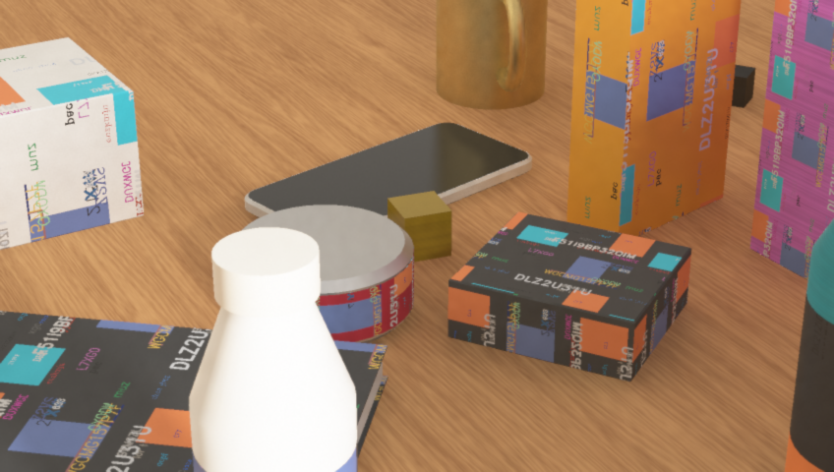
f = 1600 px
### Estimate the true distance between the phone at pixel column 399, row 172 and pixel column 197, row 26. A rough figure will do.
30 cm

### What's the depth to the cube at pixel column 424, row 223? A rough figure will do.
77 cm

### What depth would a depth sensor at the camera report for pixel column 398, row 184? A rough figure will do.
84 cm

